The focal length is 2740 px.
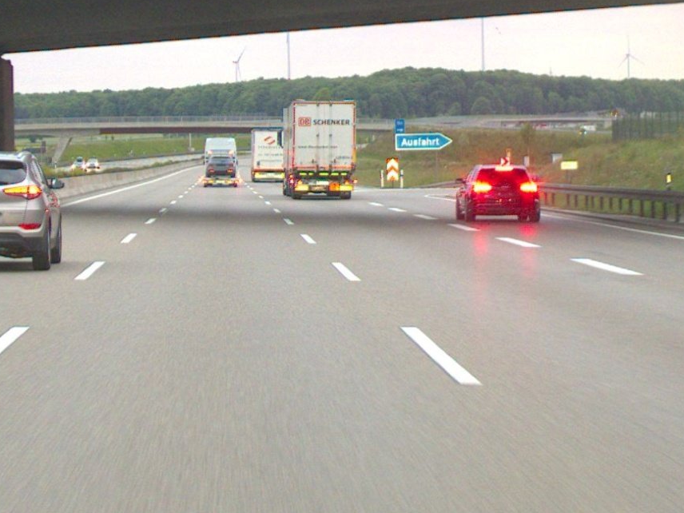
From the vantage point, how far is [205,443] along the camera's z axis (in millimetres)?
14392

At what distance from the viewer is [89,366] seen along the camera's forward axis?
19262 mm

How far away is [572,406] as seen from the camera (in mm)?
16639

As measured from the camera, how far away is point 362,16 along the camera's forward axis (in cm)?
7775

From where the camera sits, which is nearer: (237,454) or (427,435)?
(237,454)

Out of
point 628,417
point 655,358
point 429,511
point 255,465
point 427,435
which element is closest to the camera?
point 429,511

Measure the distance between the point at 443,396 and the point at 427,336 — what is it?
19.3ft

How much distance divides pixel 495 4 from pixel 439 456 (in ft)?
192

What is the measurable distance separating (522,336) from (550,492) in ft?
34.8

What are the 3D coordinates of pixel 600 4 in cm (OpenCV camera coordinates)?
(676, -654, 7167)

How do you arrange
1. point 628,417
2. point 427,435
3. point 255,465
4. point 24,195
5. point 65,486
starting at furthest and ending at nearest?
point 24,195
point 628,417
point 427,435
point 255,465
point 65,486

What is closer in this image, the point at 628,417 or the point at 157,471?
the point at 157,471

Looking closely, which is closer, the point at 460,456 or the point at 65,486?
the point at 65,486

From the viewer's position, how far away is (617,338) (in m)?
22.8

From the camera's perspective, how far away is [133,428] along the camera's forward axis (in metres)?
15.0

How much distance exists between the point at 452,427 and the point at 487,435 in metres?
0.46

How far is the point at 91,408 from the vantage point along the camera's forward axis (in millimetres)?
16242

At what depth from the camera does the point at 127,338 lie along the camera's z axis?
873 inches

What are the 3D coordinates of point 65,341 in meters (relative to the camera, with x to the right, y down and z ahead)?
(-2.22, 0.68, 21.92)

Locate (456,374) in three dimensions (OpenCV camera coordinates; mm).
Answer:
(794, 808, 19006)

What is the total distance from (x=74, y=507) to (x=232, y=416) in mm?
4075

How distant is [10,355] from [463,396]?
13.9 ft

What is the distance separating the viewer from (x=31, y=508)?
11595mm
